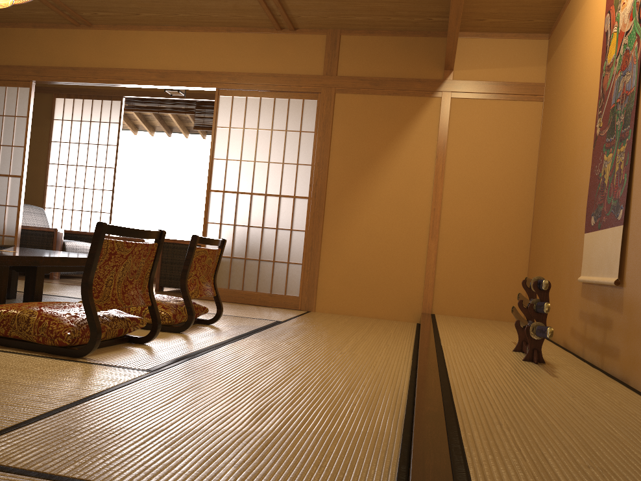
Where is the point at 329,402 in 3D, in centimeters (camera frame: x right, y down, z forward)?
(3, 55, 193)

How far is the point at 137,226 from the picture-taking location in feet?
45.2

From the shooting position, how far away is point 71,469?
119cm

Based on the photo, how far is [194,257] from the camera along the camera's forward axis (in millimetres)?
3198

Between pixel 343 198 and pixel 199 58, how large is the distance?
1890 mm

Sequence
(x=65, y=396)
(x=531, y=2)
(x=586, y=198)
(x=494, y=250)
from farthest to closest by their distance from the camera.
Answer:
(x=494, y=250) → (x=531, y=2) → (x=586, y=198) → (x=65, y=396)

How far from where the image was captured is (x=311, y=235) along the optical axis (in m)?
5.08

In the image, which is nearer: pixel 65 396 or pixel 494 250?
pixel 65 396

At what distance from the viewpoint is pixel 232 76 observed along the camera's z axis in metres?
5.27

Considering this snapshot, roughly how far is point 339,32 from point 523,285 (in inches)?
123

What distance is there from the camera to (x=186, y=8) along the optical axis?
498 centimetres

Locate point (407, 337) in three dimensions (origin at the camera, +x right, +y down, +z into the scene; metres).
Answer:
(0.58, 0.65, 3.84)

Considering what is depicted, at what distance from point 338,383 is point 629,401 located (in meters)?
1.03

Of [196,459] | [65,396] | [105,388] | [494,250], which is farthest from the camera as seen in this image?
[494,250]

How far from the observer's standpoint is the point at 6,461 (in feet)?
3.91

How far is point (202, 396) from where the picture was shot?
6.09 feet

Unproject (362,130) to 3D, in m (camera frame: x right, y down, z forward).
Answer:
(0.37, -0.96, 5.05)

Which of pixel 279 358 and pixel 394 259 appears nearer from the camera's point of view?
pixel 279 358

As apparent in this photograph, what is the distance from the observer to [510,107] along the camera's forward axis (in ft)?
15.9

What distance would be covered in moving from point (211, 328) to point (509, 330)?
2.11 metres

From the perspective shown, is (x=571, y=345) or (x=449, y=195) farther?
(x=449, y=195)

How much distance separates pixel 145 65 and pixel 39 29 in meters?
1.20

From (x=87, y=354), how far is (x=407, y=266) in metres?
3.15
